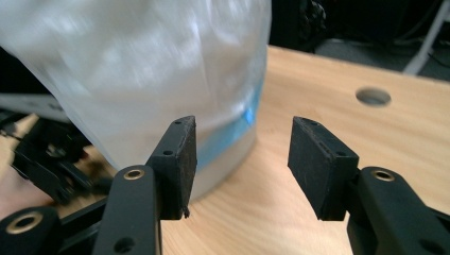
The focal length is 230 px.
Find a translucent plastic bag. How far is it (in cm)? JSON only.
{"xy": [141, 63], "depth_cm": 14.2}
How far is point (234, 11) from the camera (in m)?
0.162
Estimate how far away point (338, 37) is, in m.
1.845
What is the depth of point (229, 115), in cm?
22.5
